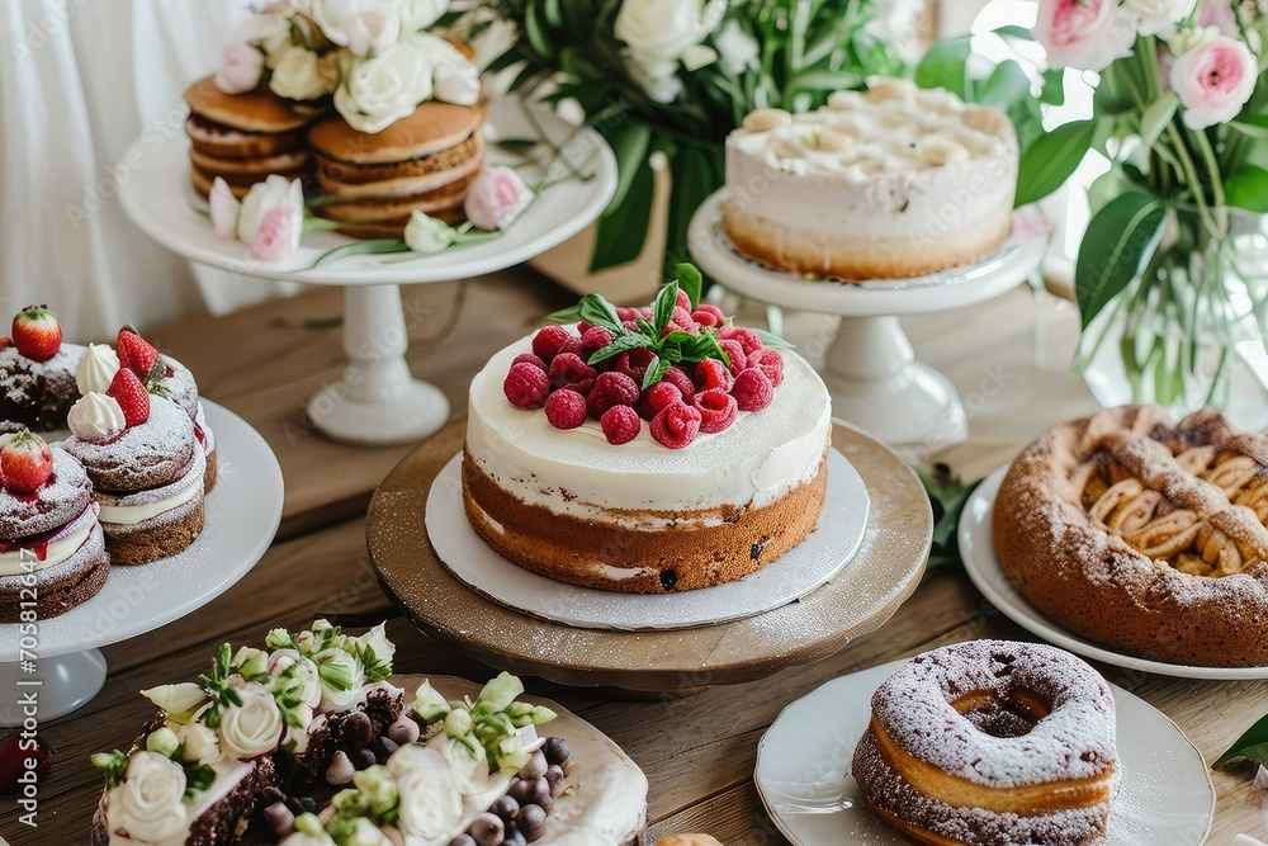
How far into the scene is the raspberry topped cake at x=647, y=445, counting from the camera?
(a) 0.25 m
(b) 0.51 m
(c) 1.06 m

(c) 1.06 m

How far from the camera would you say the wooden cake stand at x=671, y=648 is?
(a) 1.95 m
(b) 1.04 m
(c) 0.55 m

(b) 1.04 m

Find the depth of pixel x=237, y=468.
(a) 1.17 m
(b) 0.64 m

(a) 1.17 m

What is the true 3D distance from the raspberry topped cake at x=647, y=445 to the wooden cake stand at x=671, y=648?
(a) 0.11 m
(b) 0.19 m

(a) 0.11 m

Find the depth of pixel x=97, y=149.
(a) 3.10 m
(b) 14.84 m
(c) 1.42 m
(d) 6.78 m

(c) 1.42 m

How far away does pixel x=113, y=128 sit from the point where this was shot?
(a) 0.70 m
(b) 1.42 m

(b) 1.42 m

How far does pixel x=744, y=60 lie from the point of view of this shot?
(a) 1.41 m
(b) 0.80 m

(a) 1.41 m

